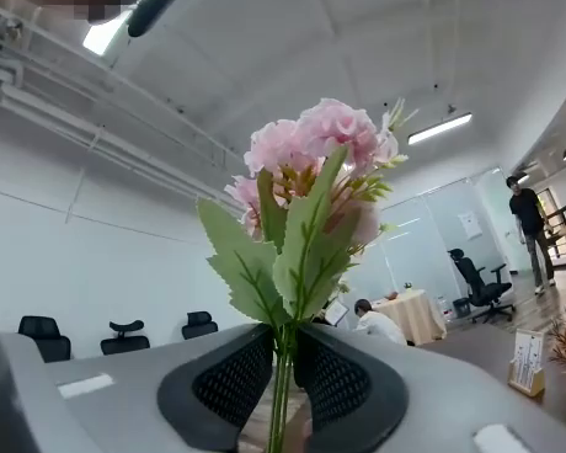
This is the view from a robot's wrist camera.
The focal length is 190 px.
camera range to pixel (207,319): 2089 mm
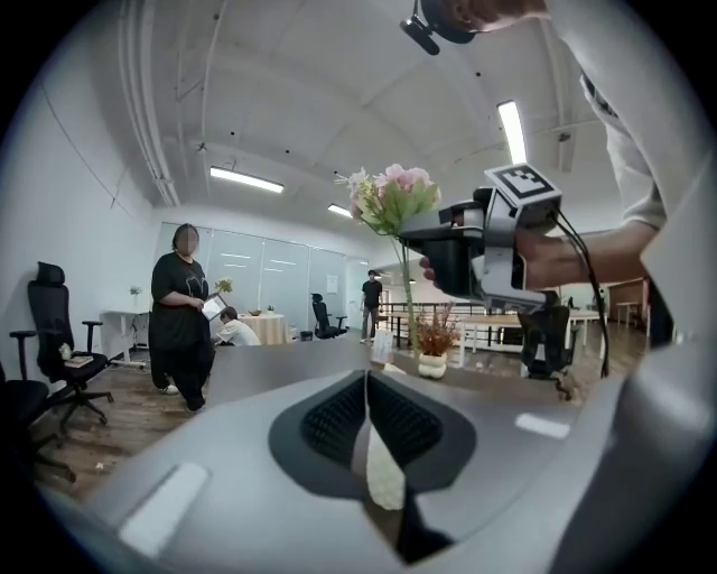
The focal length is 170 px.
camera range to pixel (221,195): 2625 mm
